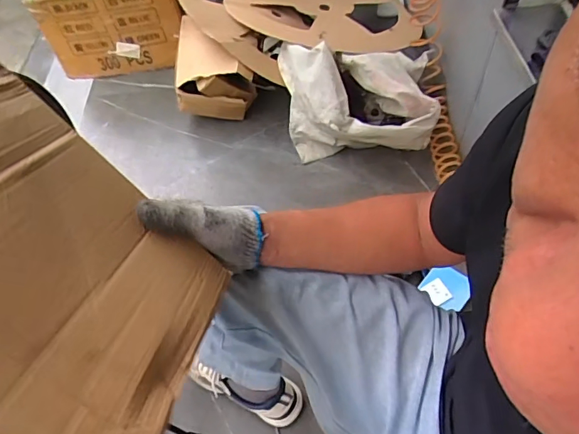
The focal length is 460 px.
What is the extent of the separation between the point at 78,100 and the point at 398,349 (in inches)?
58.32

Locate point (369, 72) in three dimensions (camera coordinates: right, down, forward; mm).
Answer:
(198, -357, 1135)

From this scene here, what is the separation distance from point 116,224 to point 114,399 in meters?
0.151

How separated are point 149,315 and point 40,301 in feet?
0.269

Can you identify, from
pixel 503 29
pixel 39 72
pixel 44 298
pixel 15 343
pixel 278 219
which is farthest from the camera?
pixel 39 72

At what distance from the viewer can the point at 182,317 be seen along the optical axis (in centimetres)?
38.6

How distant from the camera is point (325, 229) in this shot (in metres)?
0.522

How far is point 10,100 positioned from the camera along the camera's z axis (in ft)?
1.235

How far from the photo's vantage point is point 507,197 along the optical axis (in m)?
0.344

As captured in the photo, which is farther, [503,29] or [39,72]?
[39,72]

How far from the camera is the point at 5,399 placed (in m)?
0.258

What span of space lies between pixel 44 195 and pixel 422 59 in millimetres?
1101

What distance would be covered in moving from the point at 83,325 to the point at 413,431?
14.12 inches

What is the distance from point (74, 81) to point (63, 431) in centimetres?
156.5

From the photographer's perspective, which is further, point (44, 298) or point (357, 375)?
point (357, 375)

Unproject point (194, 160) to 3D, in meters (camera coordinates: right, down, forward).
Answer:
(-0.270, -0.159, 1.303)

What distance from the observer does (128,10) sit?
1.368 m

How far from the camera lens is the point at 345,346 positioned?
0.531 m

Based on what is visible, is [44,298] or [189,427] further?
[189,427]

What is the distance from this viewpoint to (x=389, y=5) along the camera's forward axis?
1.445 m

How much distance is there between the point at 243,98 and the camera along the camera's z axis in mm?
1298

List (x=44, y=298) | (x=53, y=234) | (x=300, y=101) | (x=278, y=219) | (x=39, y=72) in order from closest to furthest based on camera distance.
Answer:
(x=44, y=298) → (x=53, y=234) → (x=278, y=219) → (x=300, y=101) → (x=39, y=72)

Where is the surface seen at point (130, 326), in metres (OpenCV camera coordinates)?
(-0.120, 0.083, 0.347)
